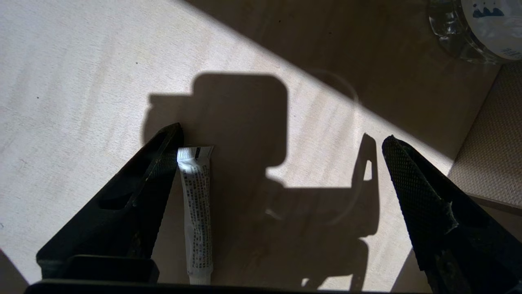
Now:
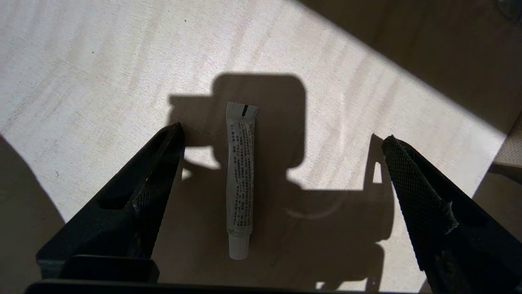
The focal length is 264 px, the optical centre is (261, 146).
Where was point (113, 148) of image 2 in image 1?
[64, 195]
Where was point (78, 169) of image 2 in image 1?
[25, 218]
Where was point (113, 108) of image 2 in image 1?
[63, 153]
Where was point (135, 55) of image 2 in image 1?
[84, 99]
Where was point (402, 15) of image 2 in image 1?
[353, 52]
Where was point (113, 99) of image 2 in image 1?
[62, 144]
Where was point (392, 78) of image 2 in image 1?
[347, 112]
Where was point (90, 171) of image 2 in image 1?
[39, 220]
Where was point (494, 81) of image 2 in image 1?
[441, 111]
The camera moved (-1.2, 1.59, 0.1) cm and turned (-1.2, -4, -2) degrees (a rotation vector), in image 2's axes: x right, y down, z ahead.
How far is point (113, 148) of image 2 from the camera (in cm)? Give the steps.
Match in image 1: (64, 195)
Lens distortion: small
Corrected for the turn = (64, 195) rotated by (1.2, 4, 2) degrees = (91, 181)
Shift in y = 181 − 148 = 33 px
Pixels from centre = 181 − 146 = 35 px
Depth = (focal length × move down − pixels from centre × move ahead) / shift = (264 × 1.59 − 35 × 0.1) / 33 = (419.76 − 3.5) / 33 = 416.26 / 33 = 12.6 cm
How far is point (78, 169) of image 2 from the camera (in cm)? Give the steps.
Match in image 1: (25, 218)
Lens distortion: small
Corrected for the turn = (25, 218) rotated by (1.2, 4, 2) degrees = (55, 201)
Shift in y = 201 − 169 = 32 px
Pixels from centre = 201 − 146 = 55 px
Depth = (focal length × move down − pixels from centre × move ahead) / shift = (264 × 1.59 − 55 × 0.1) / 32 = (419.76 − 5.5) / 32 = 414.26 / 32 = 12.9 cm
